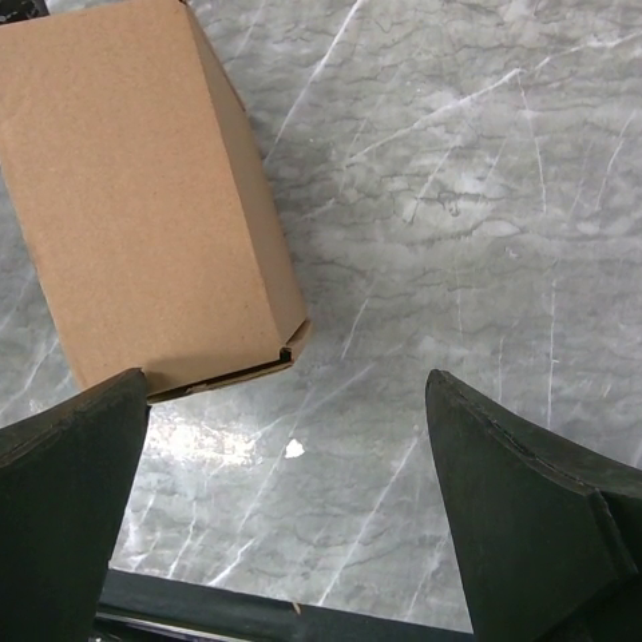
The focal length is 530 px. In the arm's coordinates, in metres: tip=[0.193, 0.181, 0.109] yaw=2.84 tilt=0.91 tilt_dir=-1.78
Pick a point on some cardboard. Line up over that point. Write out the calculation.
Cardboard: pixel (111, 106)
Going straight down, the gripper lands at: (320, 363)
Gap right in the image ≈ -0.047 m
Gap up in the image ≈ 0.077 m
Image right, in the arm's axes = (cos(yaw), sin(yaw)) = (cos(2.84), sin(2.84)) = (-0.955, 0.297)
Image up, in the arm's axes = (-sin(yaw), cos(yaw)) = (-0.297, -0.955)
Move = gap right × image right + gap up × image up = -0.047 × (-0.955, 0.297) + 0.077 × (-0.297, -0.955) = (0.022, -0.087) m
Target = tip + move = (0.193, 0.181) + (0.022, -0.087) = (0.215, 0.094) m
Distance to move = √(0.022² + (-0.087)²) = 0.090 m
Lined up before moving (within 0.02 m)? 0.090 ≥ 0.02, so no
